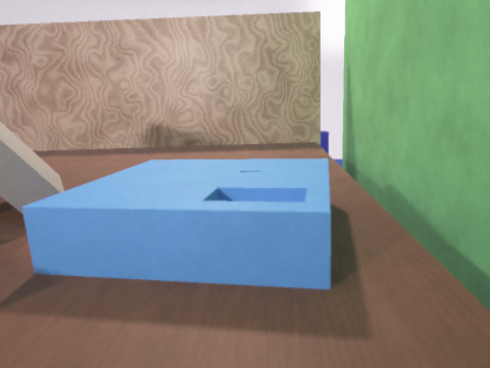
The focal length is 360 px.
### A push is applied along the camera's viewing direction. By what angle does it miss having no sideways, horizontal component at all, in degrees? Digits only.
77

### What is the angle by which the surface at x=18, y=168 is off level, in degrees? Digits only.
90

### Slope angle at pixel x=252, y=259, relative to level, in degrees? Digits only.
90

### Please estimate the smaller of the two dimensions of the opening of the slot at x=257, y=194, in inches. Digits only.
1.5

